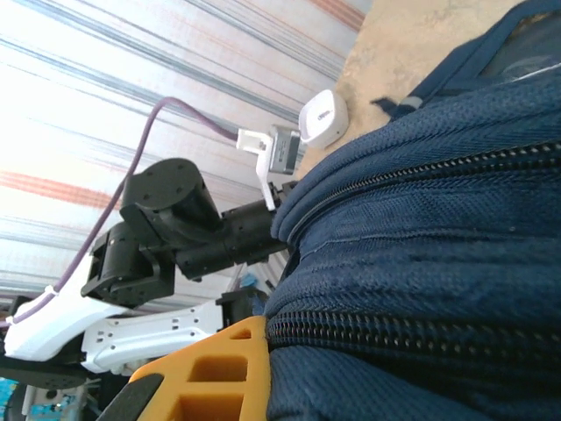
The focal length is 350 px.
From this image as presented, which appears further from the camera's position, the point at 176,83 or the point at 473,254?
the point at 176,83

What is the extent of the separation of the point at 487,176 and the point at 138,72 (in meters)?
0.655

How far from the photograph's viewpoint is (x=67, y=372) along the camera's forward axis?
0.440 metres

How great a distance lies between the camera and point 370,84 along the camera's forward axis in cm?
58.4

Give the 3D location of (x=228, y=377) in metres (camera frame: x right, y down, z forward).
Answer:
(-0.011, 0.036, 0.072)

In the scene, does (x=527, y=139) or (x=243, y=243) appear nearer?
(x=527, y=139)

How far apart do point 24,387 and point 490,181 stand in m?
0.627

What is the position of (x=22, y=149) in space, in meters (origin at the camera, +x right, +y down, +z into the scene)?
(-0.447, -0.103, 0.598)

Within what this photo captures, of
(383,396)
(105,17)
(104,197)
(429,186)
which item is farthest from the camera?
(104,197)

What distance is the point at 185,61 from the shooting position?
2.058 ft

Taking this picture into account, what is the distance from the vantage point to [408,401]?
5.2 cm

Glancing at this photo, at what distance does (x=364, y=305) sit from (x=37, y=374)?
50.7 cm

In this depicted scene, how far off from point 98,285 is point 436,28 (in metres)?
0.535

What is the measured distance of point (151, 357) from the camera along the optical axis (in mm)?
476

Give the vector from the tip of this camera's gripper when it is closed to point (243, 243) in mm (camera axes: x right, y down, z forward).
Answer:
(-34, -1, 233)

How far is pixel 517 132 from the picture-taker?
63 mm

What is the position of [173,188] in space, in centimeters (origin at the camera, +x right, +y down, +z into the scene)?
(-8.4, -1.6, 27.4)

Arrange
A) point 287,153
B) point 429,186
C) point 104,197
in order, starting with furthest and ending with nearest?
point 104,197 → point 287,153 → point 429,186

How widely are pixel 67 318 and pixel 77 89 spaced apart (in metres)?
0.403

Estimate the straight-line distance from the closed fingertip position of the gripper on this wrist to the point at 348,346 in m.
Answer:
0.033

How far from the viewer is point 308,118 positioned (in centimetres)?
64.7

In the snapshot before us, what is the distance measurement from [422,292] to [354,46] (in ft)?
2.245

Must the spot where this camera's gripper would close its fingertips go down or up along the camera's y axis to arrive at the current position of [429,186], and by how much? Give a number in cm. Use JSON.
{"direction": "up", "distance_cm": 3.9}

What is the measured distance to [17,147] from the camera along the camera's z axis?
1.950ft

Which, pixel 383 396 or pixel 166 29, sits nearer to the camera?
pixel 383 396

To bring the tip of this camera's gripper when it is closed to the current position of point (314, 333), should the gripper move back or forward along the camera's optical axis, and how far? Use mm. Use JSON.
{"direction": "back", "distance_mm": 25}

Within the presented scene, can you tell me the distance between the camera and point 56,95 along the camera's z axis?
0.579 meters
